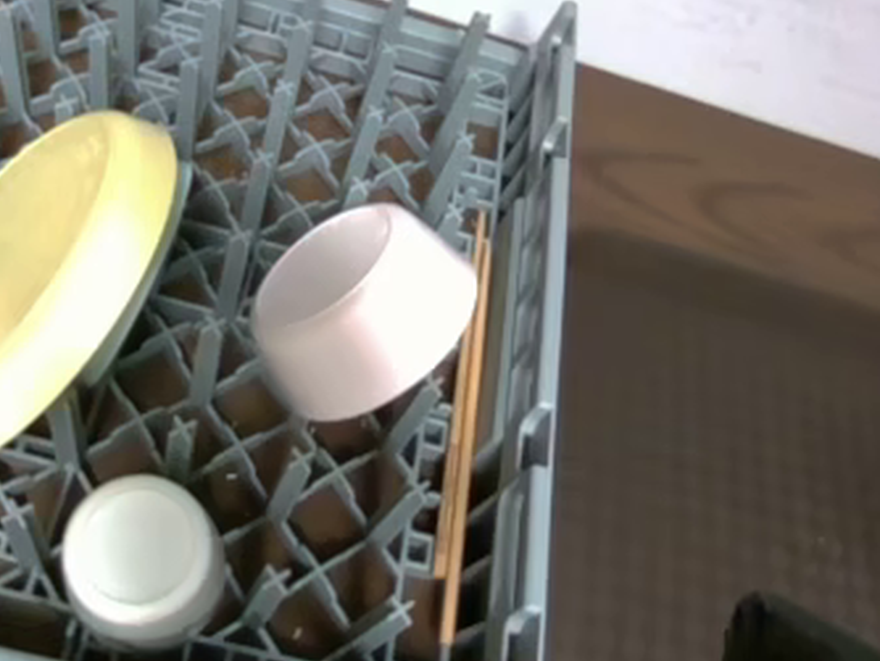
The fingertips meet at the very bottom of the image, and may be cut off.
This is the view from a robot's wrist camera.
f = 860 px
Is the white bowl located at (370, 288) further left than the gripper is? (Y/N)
N
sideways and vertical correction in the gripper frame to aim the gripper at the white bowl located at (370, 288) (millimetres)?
right: 25, down: 76
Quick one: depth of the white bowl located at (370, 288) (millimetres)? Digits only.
383
